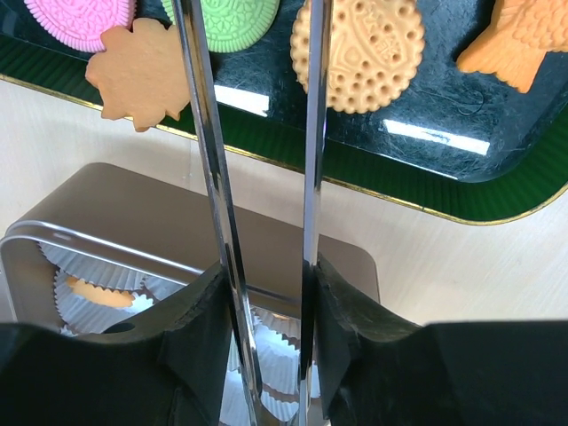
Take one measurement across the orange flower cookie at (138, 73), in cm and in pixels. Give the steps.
True size ≈ 3.8 cm
Edges: (122, 27), (156, 124)
Size in pixels = √((156 - 122)² + (124 - 27)²) = 103 px
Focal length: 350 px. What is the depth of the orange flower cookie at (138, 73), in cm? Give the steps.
Distance from the camera = focal length · true size / size in pixels = 350 · 3.8 / 103 = 12.9 cm
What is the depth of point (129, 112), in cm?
13.5
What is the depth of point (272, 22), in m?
0.14
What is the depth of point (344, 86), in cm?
13.5
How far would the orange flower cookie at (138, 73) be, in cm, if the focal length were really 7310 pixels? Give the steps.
Distance from the camera = focal length · true size / size in pixels = 7310 · 3.8 / 103 = 269.7 cm
